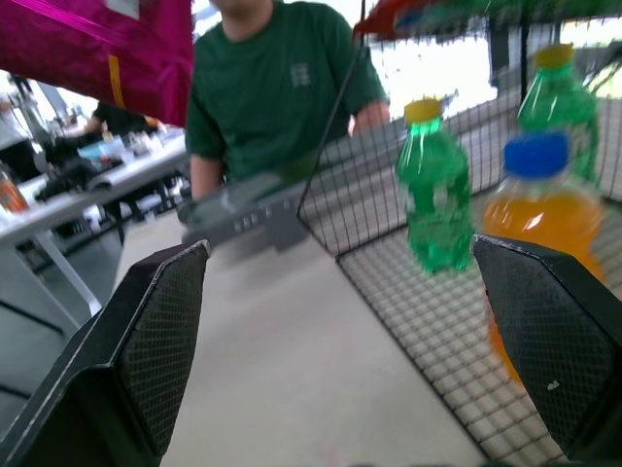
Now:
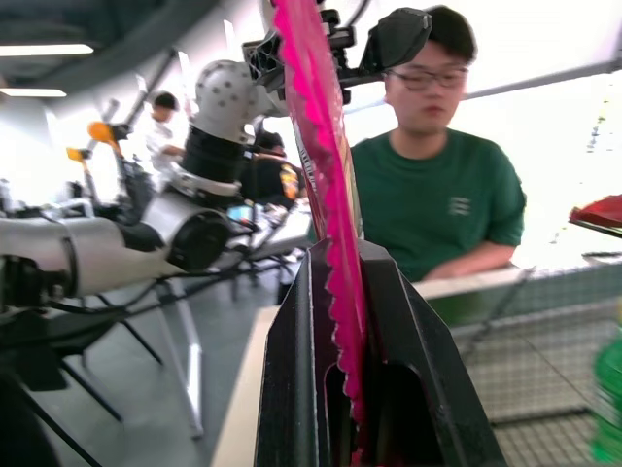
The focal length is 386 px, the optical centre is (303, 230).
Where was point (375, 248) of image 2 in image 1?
moved
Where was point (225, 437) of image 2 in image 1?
hidden
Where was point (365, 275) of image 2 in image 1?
on the gripper
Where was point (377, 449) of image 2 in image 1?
on the gripper
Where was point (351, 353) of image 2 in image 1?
on the gripper
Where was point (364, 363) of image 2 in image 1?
on the gripper
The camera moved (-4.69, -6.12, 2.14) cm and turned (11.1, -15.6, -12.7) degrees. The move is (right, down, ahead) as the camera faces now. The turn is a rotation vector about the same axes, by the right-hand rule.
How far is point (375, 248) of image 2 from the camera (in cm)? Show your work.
In image 1: it moved, so can't triangulate
Estimated depth ≈ 8.5 cm
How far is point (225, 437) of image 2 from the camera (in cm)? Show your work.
In image 1: hidden, so can't triangulate
Estimated depth ≈ 42.4 cm
